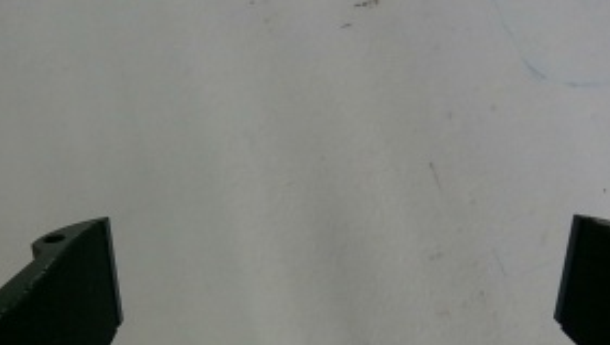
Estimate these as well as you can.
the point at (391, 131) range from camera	24.2 cm
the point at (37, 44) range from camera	25.6 cm
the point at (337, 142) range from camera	24.2 cm
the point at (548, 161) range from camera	23.7 cm
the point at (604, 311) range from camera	8.7 cm
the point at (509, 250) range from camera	22.9 cm
